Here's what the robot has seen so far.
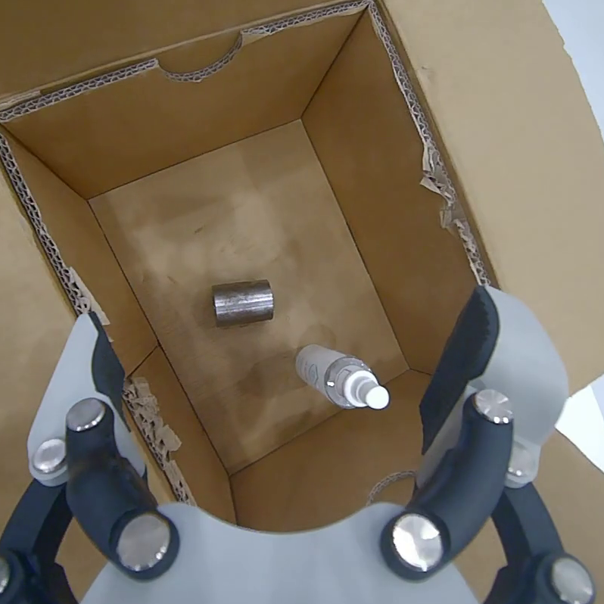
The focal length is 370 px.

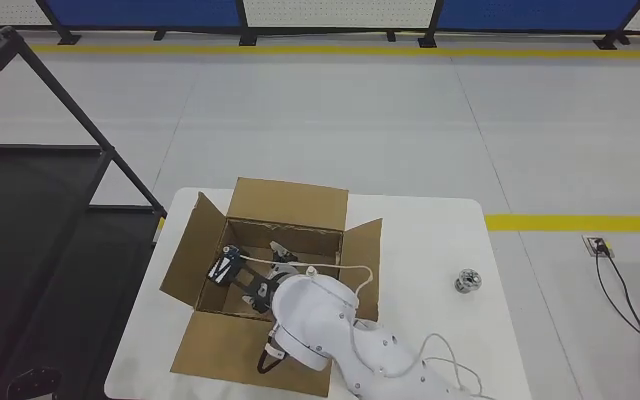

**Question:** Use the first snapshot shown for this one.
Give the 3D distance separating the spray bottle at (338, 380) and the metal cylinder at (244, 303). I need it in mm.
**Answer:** 107 millimeters

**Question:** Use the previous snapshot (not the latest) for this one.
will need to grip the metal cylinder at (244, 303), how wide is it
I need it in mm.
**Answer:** 52 millimeters

